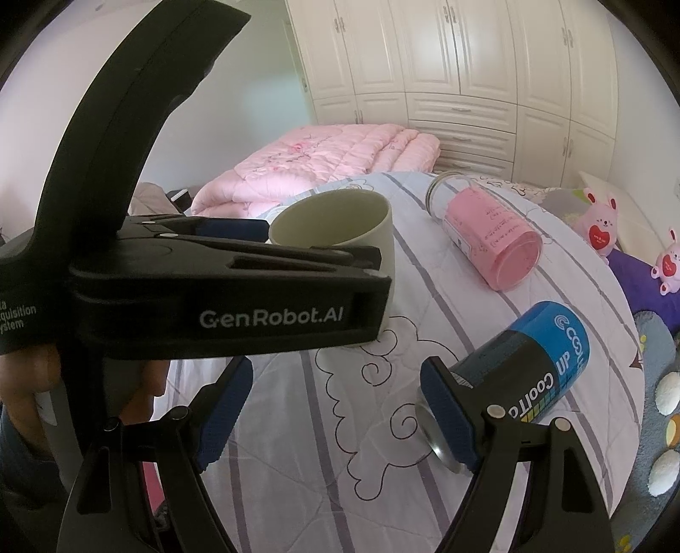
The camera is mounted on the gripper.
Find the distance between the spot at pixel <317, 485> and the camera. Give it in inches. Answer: Roughly 5.3 inches
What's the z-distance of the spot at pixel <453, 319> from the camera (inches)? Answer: Roughly 7.9 inches
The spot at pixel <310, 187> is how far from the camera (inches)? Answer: Roughly 33.0 inches
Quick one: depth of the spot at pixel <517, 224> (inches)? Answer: Roughly 6.8 inches
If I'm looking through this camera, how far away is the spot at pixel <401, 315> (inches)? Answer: Roughly 8.5 inches
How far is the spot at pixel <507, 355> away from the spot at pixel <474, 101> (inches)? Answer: Roughly 73.5 inches
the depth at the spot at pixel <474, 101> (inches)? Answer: Roughly 47.2 inches
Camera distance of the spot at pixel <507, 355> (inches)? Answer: Roughly 4.4 inches
